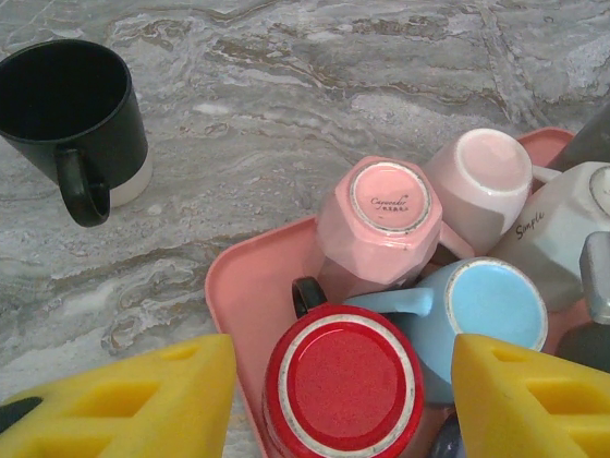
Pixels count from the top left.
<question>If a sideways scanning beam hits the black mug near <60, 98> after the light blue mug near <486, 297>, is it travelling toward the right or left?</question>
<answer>Left</answer>
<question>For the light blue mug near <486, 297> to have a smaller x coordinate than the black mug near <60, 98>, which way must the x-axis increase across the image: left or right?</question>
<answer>Left</answer>
